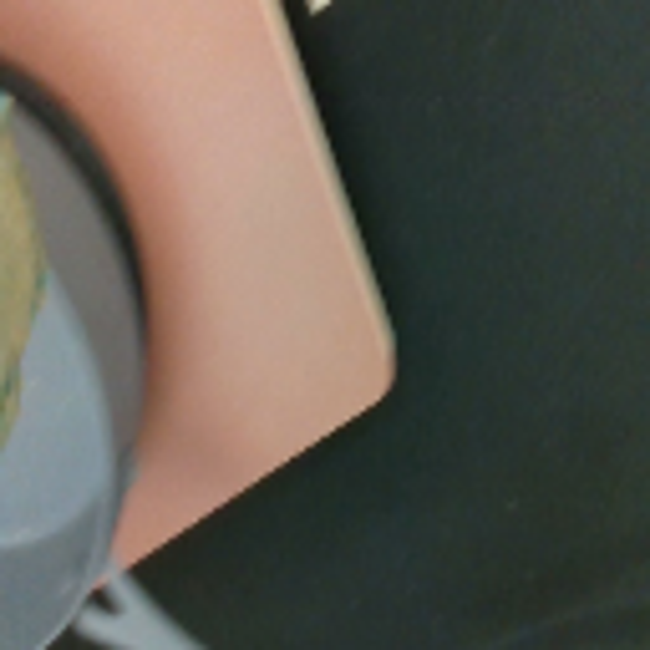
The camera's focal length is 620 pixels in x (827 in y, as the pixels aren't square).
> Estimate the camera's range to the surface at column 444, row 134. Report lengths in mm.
about 207 mm
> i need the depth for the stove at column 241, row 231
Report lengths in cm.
about 19.5 cm
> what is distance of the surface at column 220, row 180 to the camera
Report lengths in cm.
about 19.1 cm
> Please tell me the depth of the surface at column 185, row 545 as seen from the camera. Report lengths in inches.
about 10.2 in
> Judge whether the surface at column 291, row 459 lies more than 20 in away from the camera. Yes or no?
no
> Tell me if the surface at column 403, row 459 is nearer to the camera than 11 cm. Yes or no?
no
